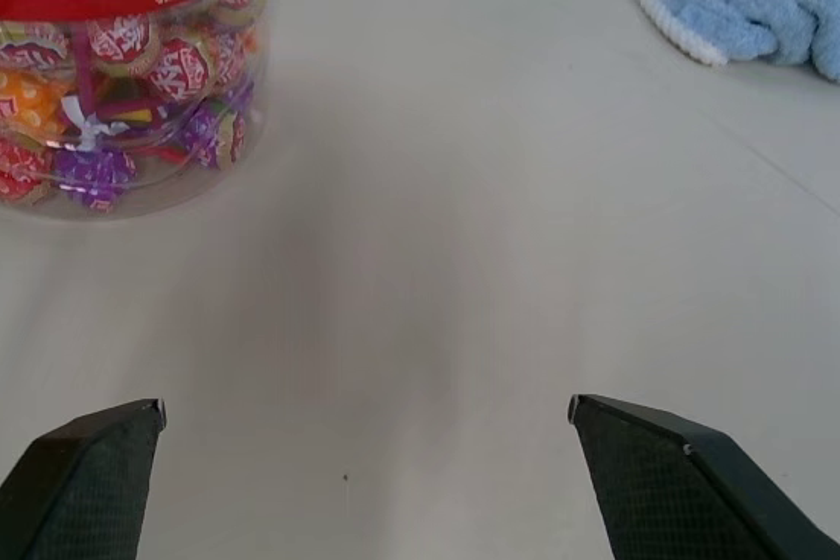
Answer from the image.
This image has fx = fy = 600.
| the lollipop at (95,178) width estimate | 2.2cm |
| the lollipop at (95,178) camera depth | 19.6cm |
